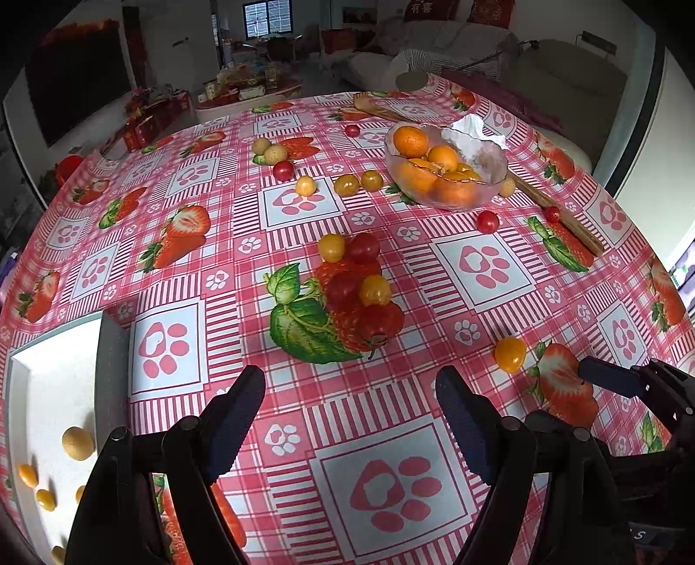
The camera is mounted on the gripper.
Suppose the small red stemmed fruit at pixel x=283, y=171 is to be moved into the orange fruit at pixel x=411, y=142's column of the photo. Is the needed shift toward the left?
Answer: no
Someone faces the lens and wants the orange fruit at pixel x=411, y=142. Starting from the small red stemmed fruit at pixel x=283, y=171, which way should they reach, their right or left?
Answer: left
